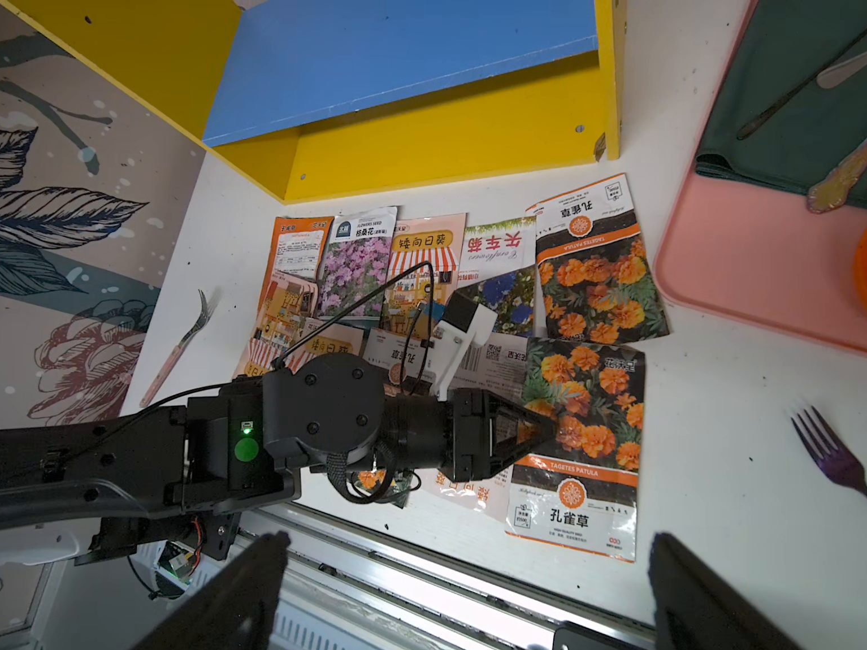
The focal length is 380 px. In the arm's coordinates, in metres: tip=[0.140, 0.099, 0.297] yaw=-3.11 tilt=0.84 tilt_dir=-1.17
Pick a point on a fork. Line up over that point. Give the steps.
Fork: pixel (827, 450)
Going straight down, the gripper lands at: (582, 488)
Gap right in the picture ≈ 0.185 m
Gap up in the picture ≈ 0.029 m
Picture right, in the arm's axes = (cos(yaw), sin(yaw)) = (cos(-3.11), sin(-3.11)) = (-1.000, -0.032)
Picture up, in the arm's axes = (-sin(yaw), cos(yaw)) = (0.032, -1.000)
Move = gap right × picture right + gap up × picture up = 0.185 × (-1.000, -0.032) + 0.029 × (0.032, -1.000) = (-0.184, -0.035) m
Goal = tip + move = (0.140, 0.099) + (-0.184, -0.035) = (-0.044, 0.064) m
Length of the move = √((-0.184)² + (-0.035)²) = 0.187 m
Already lined up (within 0.02 m)? 0.187 ≥ 0.02, so no
